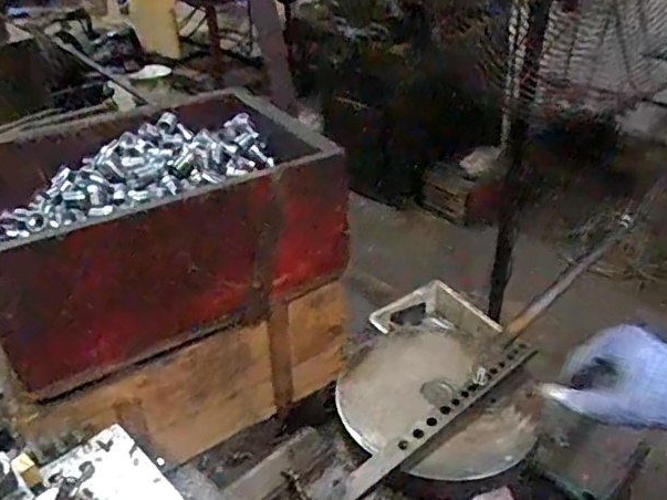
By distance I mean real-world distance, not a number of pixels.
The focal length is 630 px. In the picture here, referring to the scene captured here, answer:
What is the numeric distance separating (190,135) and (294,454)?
0.384 metres

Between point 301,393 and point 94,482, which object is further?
point 301,393

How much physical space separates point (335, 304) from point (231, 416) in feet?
0.557

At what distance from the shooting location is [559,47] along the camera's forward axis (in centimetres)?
168.7

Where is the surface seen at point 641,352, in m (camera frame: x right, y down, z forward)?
(0.235, 0.078, 0.481)

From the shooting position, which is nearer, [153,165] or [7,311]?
[7,311]

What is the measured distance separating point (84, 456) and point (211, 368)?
0.194 m

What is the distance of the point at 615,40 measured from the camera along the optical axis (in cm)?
163.1

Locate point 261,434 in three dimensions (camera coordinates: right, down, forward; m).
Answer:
(-0.082, 0.209, 0.718)

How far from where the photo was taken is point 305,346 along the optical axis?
0.725m

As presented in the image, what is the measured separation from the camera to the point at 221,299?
2.059 ft

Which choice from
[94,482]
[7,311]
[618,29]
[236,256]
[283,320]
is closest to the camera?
[94,482]

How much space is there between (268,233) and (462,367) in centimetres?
23.2

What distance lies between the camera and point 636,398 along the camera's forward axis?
1.526 ft

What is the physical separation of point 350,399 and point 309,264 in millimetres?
161

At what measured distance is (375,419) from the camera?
1.816 feet

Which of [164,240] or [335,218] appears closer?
[164,240]

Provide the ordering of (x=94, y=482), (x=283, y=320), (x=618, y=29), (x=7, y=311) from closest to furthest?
(x=94, y=482) < (x=7, y=311) < (x=283, y=320) < (x=618, y=29)

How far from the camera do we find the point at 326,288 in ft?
2.326

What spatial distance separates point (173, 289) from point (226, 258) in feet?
0.189

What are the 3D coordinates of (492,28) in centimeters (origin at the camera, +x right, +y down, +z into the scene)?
(37.8, -52.6, 149.6)

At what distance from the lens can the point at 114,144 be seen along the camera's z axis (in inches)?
27.20

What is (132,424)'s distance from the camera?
61.3 centimetres
